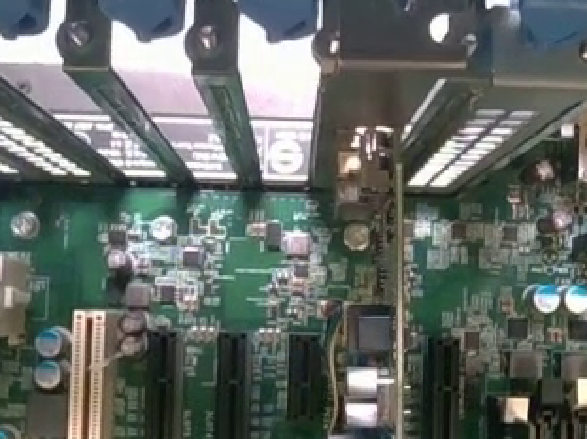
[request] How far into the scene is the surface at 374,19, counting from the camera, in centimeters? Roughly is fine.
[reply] 12
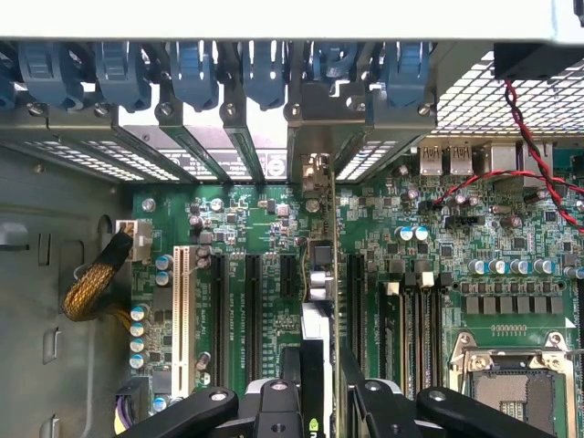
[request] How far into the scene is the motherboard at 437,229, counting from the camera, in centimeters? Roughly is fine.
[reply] 22
